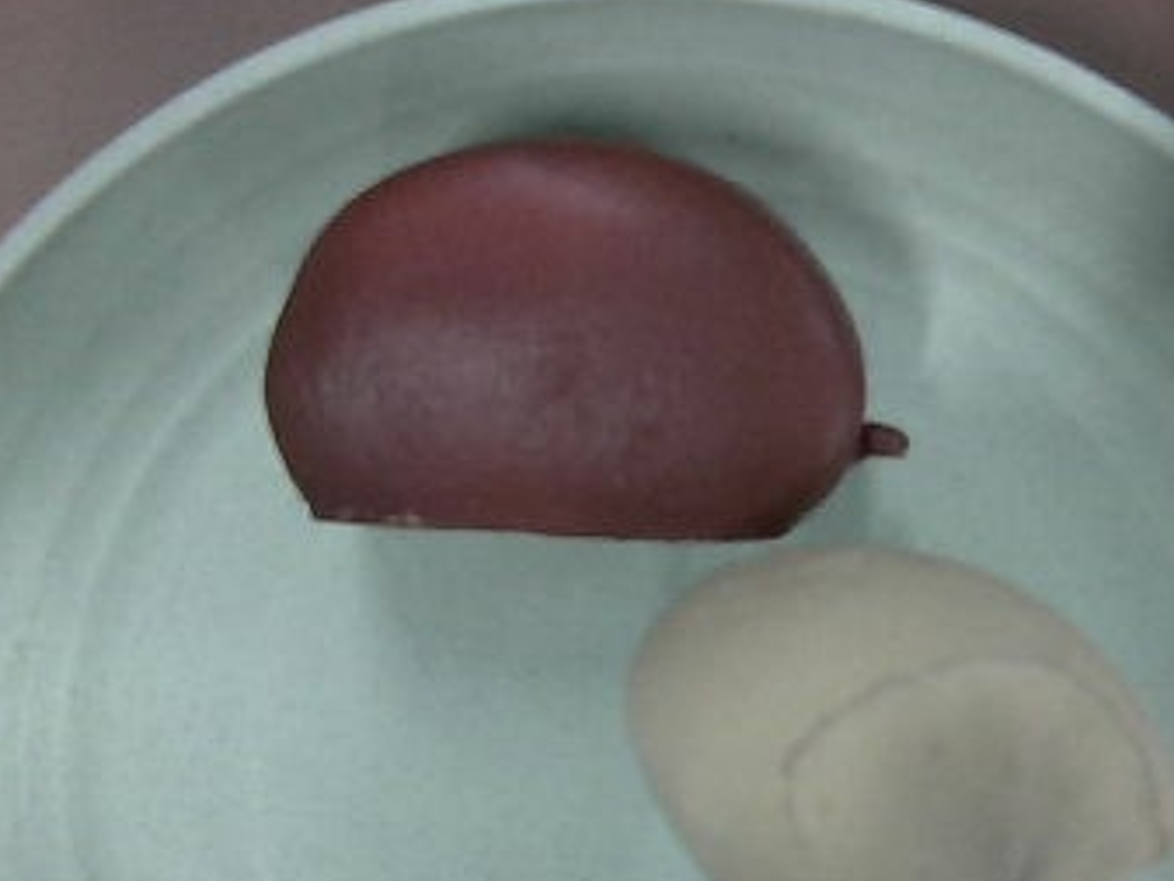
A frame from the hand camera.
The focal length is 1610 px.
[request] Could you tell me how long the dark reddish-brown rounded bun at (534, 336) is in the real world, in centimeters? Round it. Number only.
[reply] 6
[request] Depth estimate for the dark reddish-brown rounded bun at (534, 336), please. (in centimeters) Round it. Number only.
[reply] 16
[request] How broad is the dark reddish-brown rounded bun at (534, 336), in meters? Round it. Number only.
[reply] 0.04
